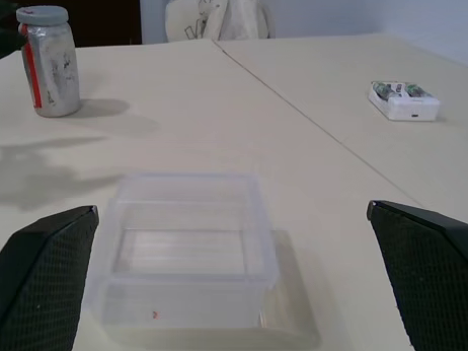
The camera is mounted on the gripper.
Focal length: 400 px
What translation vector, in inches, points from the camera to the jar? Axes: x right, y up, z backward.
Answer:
(-6.2, 5.2, -16.3)
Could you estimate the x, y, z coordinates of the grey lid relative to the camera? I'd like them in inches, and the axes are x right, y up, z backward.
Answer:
(-6.6, 6.5, -15.7)
